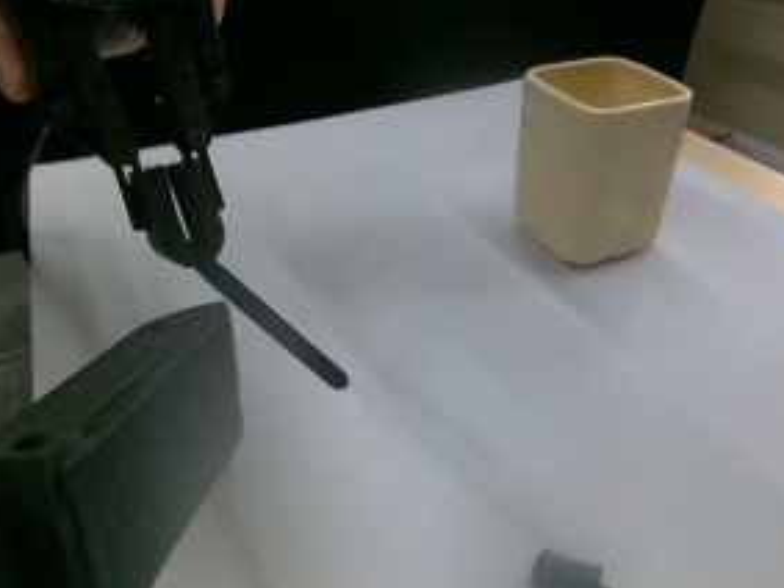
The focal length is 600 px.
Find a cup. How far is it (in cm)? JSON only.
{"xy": [563, 192], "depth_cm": 36.5}
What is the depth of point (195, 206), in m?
0.232
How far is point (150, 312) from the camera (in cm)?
35.2
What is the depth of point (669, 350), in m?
0.336
